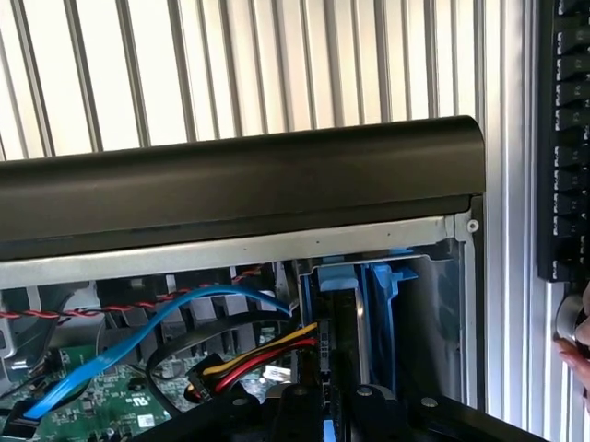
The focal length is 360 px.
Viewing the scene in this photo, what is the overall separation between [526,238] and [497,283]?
0.155 feet

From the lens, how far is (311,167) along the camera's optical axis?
0.136 metres

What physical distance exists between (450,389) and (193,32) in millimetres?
302

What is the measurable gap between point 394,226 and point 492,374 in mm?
292

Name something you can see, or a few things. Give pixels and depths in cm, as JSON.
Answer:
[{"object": "disk", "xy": [338, 322], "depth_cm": 16.1}]

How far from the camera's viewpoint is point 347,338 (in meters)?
0.164

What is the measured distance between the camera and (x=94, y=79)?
0.288 metres

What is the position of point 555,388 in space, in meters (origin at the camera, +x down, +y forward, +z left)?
(0.159, 0.349, -0.254)

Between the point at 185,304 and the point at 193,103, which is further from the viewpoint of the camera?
the point at 193,103

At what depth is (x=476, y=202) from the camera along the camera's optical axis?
5.51 inches

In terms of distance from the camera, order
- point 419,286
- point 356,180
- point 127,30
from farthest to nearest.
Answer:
point 127,30
point 419,286
point 356,180

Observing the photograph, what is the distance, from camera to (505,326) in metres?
0.336

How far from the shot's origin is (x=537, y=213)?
0.312 m

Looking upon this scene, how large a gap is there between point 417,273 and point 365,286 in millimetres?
29

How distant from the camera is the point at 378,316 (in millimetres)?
193

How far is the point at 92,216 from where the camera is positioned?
0.445 feet

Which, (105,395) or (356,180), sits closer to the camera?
(356,180)

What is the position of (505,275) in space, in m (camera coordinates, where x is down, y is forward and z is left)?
(0.046, 0.328, -0.192)
